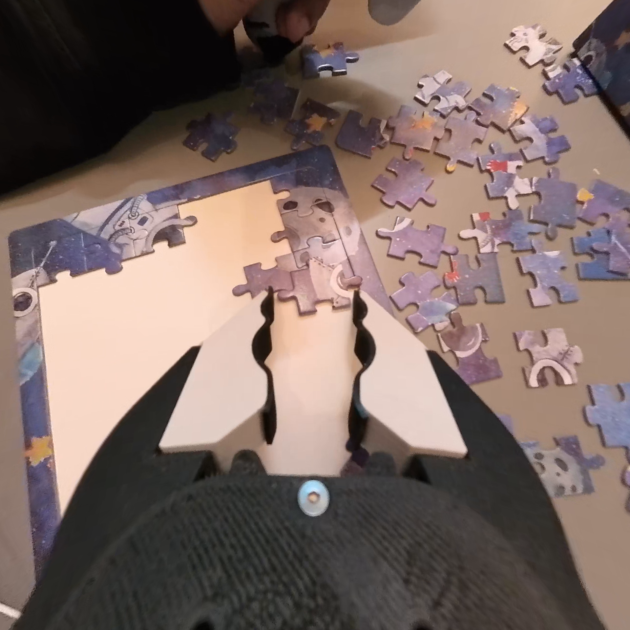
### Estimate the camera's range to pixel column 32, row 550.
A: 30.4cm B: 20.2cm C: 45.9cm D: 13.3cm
D

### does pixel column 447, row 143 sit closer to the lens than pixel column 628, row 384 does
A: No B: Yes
A

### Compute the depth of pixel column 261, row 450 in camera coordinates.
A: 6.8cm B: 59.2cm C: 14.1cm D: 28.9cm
C

